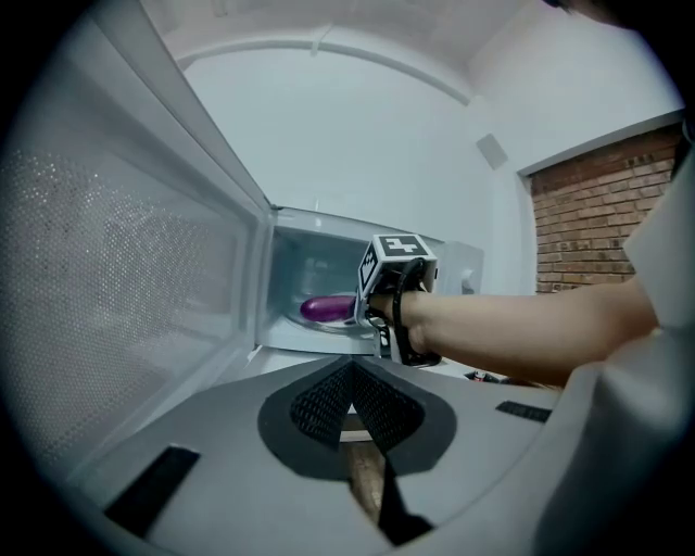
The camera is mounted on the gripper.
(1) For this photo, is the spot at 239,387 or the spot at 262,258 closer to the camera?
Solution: The spot at 239,387
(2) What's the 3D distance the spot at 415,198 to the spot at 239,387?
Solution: ~809 mm
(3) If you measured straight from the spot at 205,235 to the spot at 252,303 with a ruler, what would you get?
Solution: ~141 mm
